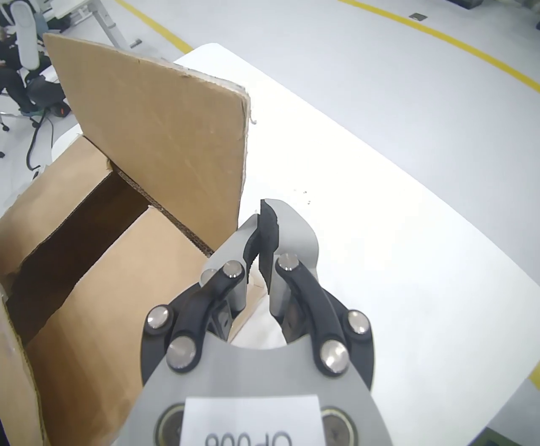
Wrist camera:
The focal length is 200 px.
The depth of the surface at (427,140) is one hundred three centimetres.
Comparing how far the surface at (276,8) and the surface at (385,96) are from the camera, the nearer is the surface at (385,96).
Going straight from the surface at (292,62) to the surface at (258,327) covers one hundred seventy-six centimetres.
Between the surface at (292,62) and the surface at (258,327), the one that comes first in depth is the surface at (258,327).
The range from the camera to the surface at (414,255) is twenty-seven centimetres.
